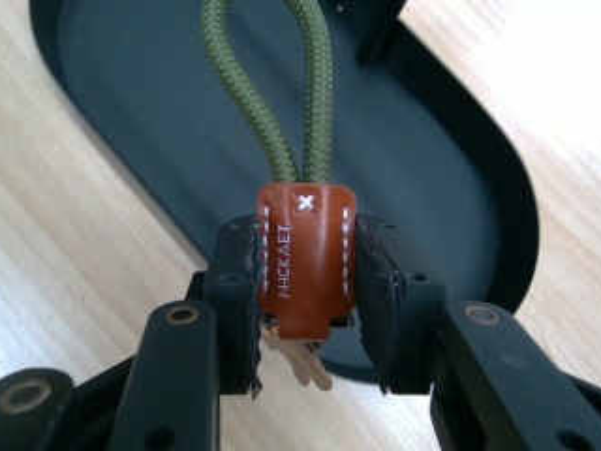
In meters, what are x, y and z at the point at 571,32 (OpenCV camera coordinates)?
(0.163, -0.116, 0.256)

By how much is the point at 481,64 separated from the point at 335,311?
21.2 cm

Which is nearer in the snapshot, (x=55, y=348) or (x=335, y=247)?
(x=335, y=247)

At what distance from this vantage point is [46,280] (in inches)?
7.80

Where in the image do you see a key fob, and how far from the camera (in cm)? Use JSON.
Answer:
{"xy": [303, 256], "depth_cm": 9.5}

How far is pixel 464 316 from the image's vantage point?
0.234 feet

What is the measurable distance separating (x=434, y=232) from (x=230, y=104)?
0.132 m

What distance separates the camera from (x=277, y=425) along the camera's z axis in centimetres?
20.4

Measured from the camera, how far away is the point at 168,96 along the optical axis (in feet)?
0.720

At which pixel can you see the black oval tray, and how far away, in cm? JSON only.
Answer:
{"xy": [446, 179], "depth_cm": 23.2}

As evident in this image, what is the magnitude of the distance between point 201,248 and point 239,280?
0.461 feet

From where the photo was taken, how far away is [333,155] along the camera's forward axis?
0.741 feet

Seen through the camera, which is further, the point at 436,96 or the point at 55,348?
the point at 436,96

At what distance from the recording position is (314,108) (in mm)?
98

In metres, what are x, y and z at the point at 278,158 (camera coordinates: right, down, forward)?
(-0.005, -0.016, 0.099)

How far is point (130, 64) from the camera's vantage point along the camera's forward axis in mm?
219

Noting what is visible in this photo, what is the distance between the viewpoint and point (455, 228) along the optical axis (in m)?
0.229

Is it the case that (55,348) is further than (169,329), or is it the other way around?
(55,348)

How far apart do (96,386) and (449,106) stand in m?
0.218
